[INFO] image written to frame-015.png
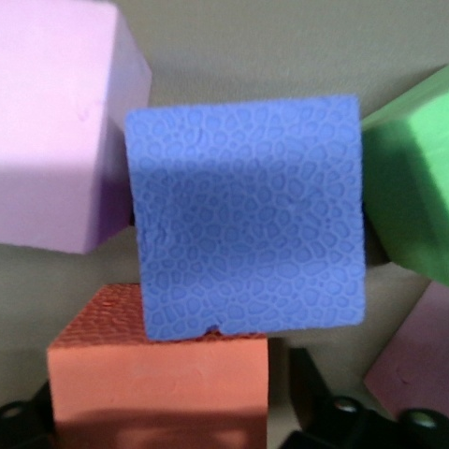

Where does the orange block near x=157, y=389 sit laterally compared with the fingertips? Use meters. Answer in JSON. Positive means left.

{"left_m": 0.005}

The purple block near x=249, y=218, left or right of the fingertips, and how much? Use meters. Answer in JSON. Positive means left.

{"left_m": -0.019}

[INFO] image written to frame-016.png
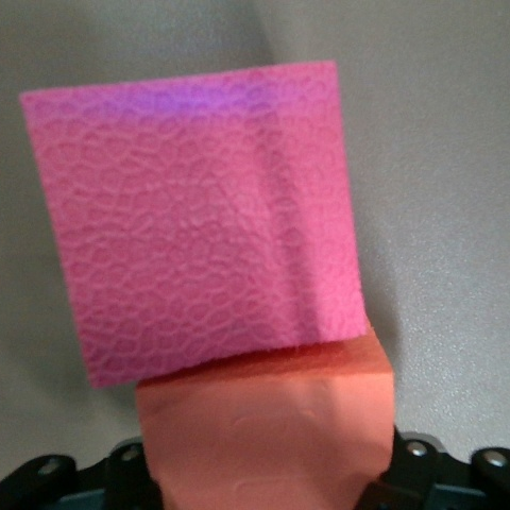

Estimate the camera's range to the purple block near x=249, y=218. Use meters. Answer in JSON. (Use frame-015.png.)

{"value_m": 0.089}

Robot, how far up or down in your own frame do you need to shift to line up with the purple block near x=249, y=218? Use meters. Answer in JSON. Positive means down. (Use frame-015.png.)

{"down_m": -0.070}

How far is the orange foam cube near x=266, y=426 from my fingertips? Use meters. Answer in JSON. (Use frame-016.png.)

{"value_m": 0.069}

